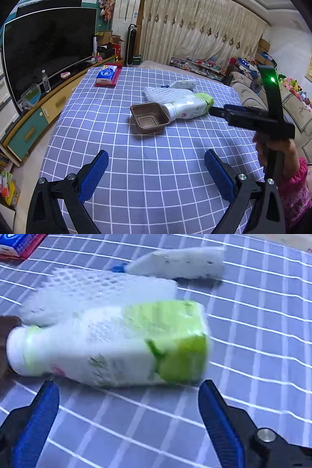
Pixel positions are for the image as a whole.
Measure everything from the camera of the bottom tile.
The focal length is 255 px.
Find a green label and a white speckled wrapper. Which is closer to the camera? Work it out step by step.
Green label: pixel (175, 343), depth: about 15.5 cm
White speckled wrapper: pixel (182, 263), depth: about 25.0 cm
Compare the depths: 15.5 < 25.0
Closer: green label
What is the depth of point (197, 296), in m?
0.25
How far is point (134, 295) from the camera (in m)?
0.23
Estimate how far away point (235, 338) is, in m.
0.21
